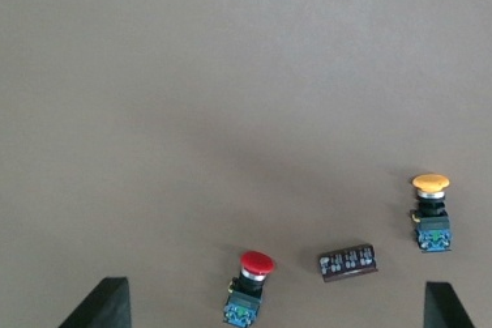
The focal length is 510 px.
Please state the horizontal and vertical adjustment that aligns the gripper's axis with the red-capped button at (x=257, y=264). Left: 0.049 metres, then down: 0.154 metres.
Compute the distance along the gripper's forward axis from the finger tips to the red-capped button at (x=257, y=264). Around 0.377 metres.
